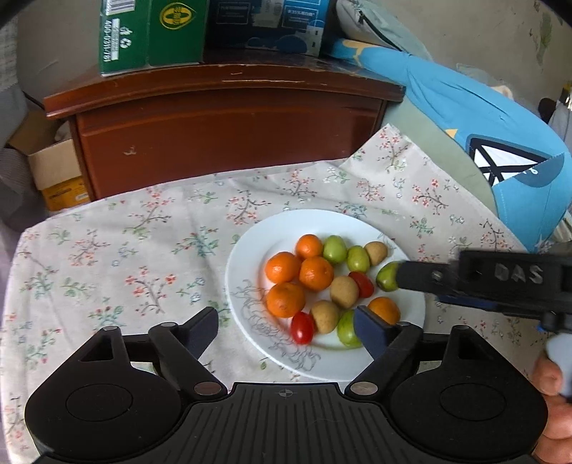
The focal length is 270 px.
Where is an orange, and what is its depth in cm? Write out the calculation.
Location: (285, 298)
Endpoints: (265, 300), (305, 300)
Span in pixels = 305 - 265 = 40 px
Physical span ~ 3.4 cm
Distance = focal length * physical span / span in pixels = 270 * 3.4 / 40 = 22.9 cm
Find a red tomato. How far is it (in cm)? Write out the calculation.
Location: (302, 323)
Endpoints: (302, 311), (302, 344)
Span in pixels = 344 - 311 = 33 px
Physical span ~ 2.7 cm
Distance = focal length * physical span / span in pixels = 270 * 2.7 / 33 = 22.1 cm
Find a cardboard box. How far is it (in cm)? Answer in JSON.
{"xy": [129, 49], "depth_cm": 17.9}
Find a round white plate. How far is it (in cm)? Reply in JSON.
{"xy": [324, 359], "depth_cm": 20.5}
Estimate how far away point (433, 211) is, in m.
0.351
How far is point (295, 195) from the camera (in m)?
0.358
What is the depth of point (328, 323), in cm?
21.6
